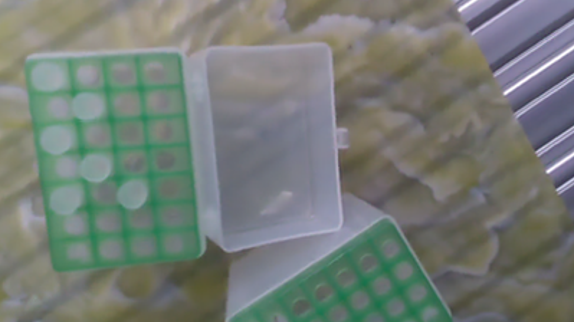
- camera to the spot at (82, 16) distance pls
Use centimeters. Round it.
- around 49 centimeters
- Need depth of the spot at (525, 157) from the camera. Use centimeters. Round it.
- around 55 centimeters
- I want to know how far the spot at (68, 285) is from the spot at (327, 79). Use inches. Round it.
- around 10 inches
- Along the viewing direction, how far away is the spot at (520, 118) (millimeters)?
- around 545 millimeters
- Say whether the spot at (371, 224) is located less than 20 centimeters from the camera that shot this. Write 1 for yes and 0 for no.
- 0
